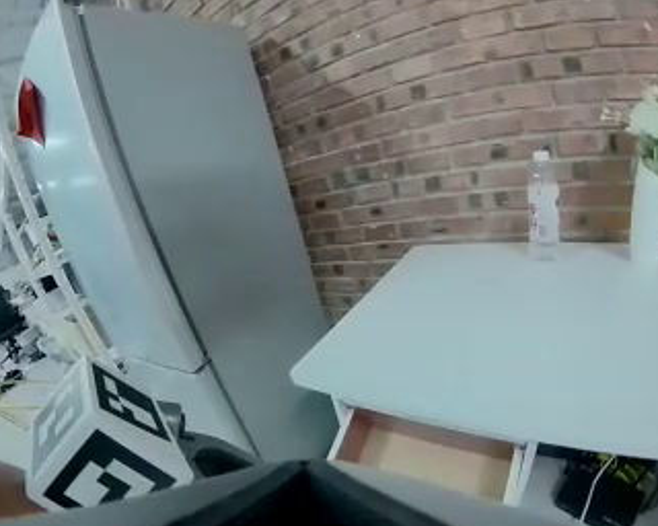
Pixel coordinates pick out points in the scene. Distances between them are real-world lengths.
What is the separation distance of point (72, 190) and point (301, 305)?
2.270 feet

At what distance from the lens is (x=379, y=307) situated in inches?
22.94

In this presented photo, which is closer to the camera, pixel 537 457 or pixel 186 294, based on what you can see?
pixel 186 294

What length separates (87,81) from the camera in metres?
0.444

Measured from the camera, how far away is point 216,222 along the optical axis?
2.300ft

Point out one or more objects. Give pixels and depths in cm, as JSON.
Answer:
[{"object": "tall grey cabinet", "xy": [167, 179], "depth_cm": 59.6}]

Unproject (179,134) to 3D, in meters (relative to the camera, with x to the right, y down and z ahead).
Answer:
(-0.320, -0.289, 0.624)

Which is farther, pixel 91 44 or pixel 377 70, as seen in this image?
pixel 377 70

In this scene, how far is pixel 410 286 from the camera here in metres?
0.637

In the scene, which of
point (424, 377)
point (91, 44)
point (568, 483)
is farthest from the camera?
point (568, 483)

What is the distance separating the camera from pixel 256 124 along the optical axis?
0.833 metres

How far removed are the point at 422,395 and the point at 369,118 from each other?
71.5cm

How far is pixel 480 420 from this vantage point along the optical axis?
0.286m

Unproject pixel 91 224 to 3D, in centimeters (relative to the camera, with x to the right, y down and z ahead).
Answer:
(-51.8, -9.7, 58.2)

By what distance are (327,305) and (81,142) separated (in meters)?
0.892

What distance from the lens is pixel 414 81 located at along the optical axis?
0.714 m

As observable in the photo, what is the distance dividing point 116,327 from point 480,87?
3.680ft

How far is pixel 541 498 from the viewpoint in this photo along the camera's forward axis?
685mm
